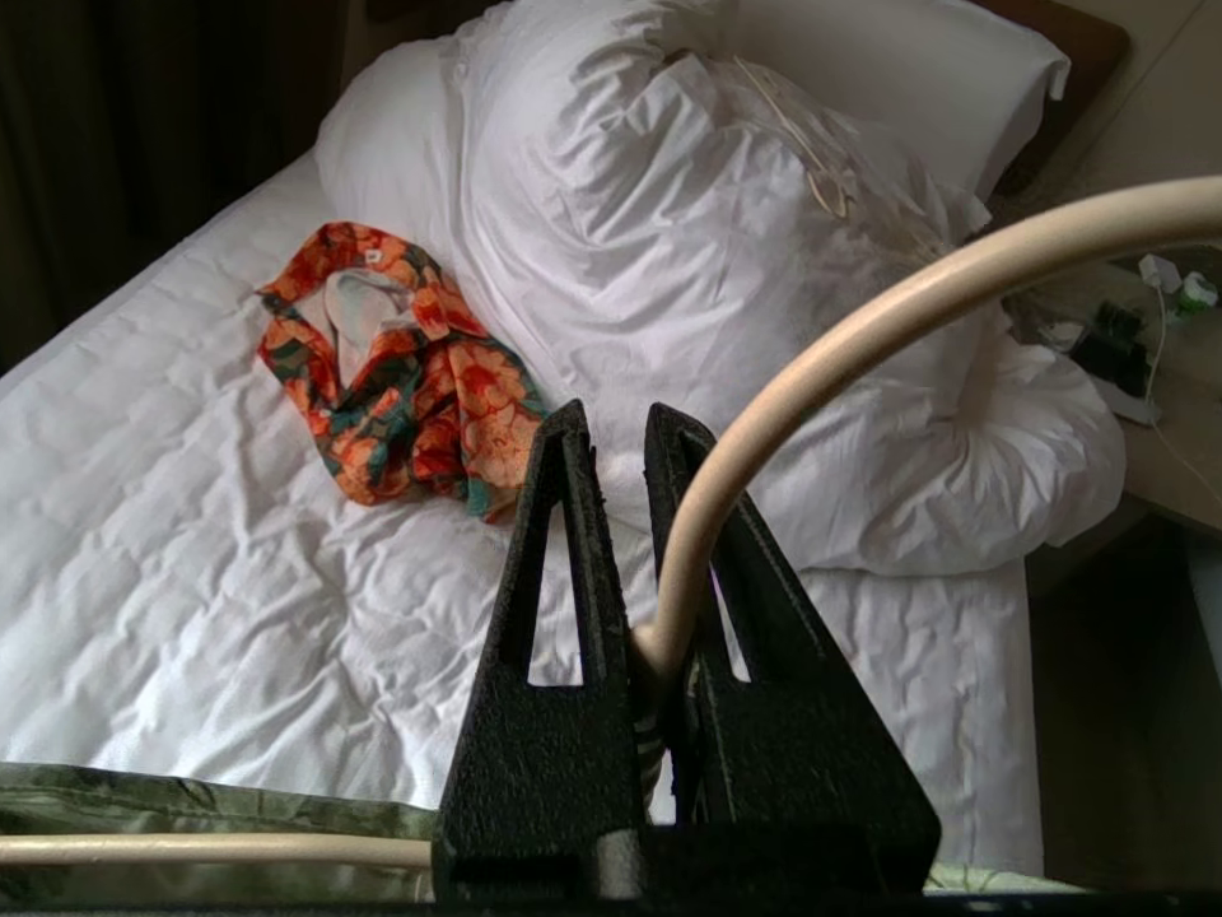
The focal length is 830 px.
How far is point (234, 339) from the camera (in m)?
0.964
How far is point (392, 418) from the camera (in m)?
0.846
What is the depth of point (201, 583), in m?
0.763
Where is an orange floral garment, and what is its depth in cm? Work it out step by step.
Pixel: (429, 424)
Opposite edges: (321, 453), (475, 319)
Span in pixels = sqrt((475 - 321)^2 + (453 - 319)^2) = 204 px
True span: about 22.4 cm
Distance = focal length * true span / span in pixels = 830 * 22.4 / 204 = 91.1 cm
